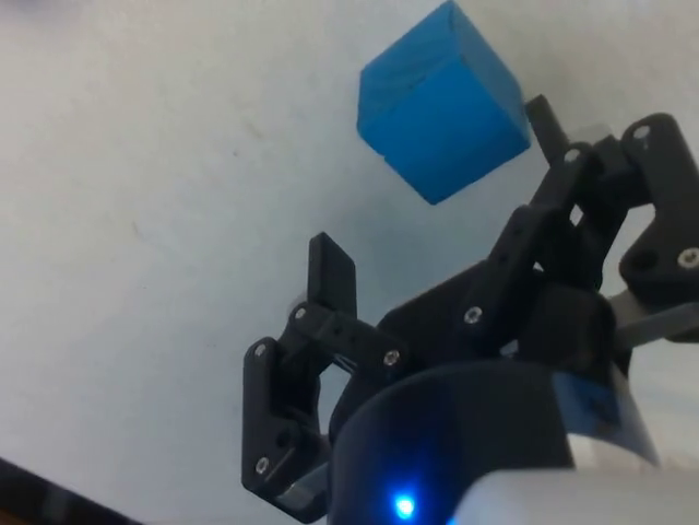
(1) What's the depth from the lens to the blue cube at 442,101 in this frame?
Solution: 24.8 centimeters
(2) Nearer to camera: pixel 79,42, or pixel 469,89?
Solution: pixel 469,89
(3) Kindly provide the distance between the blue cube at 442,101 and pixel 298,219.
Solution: 13.0 centimeters
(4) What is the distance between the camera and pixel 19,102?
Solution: 31.4 centimeters
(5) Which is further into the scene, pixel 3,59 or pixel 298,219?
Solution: pixel 298,219
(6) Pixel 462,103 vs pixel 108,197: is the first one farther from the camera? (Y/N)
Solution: N
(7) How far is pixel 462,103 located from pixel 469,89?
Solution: 0.6 centimeters
